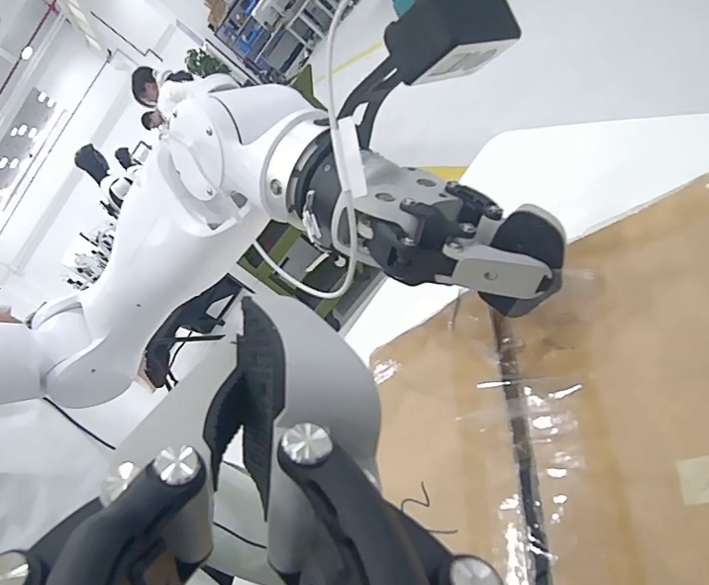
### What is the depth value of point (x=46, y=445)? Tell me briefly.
From where the picture was taken, point (x=46, y=445) is about 61.6 cm away.

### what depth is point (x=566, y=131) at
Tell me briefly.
The depth of point (x=566, y=131) is 65.5 cm.

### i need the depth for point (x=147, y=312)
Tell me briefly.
The camera is separated from point (x=147, y=312) by 43.0 cm.

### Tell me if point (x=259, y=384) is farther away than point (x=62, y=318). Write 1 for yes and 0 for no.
0

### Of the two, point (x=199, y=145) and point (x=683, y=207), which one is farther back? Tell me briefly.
Looking at point (x=199, y=145) and point (x=683, y=207), the one further back is point (x=199, y=145).

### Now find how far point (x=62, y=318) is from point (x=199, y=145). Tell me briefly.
distance from point (x=199, y=145) to point (x=62, y=318) is roughly 26.3 cm

